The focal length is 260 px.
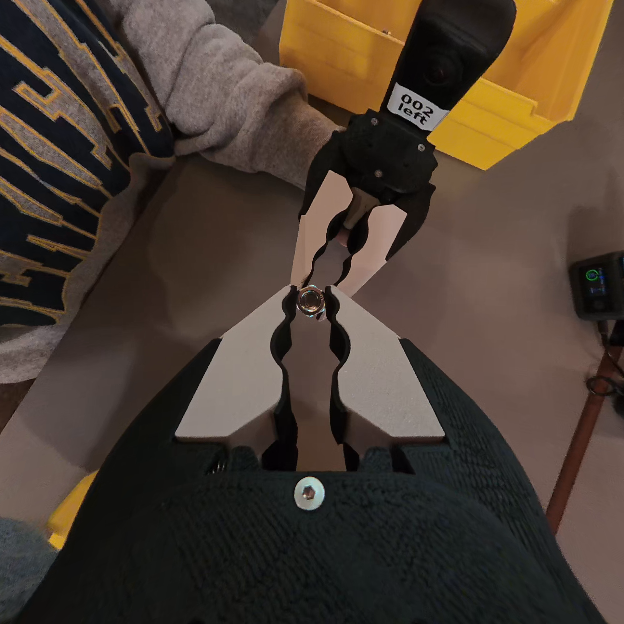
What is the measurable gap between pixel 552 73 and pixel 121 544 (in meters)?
0.486

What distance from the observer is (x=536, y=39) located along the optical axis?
34.0cm

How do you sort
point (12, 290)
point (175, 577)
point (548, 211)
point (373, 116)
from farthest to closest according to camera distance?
point (548, 211), point (12, 290), point (373, 116), point (175, 577)

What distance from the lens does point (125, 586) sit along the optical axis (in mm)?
40

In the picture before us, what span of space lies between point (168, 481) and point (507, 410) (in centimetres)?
38.0

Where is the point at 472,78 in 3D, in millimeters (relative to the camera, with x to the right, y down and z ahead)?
(84, -123, 138)

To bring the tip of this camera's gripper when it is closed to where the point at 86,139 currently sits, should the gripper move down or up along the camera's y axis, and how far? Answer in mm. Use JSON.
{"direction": "up", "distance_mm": 137}

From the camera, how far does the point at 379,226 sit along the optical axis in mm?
190

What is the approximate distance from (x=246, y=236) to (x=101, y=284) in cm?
17.1

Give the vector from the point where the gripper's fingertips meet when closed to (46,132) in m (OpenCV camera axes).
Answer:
(-0.207, -0.126, 0.051)

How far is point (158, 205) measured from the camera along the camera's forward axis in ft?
1.013

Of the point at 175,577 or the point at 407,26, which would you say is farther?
the point at 407,26

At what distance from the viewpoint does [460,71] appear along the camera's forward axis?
5.38 inches

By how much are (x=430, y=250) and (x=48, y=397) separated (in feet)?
1.527

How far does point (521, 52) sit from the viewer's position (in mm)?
356

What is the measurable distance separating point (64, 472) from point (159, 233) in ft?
0.900

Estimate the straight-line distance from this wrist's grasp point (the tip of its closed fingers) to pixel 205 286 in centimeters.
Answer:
19.6

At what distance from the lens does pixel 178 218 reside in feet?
1.015

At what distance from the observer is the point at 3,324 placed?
0.225m

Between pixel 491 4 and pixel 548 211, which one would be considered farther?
pixel 548 211

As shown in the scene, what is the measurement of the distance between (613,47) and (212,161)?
584 mm

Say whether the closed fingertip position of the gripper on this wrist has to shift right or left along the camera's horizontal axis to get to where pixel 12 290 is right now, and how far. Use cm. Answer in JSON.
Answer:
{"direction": "left", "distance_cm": 25.4}

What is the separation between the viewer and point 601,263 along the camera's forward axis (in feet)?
0.981

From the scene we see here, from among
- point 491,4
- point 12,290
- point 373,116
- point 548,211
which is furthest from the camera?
point 548,211

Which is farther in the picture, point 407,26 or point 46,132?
point 407,26

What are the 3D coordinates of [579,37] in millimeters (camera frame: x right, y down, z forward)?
(274, -281, 268)

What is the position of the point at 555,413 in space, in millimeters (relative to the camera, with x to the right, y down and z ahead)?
(296, 123, 318)
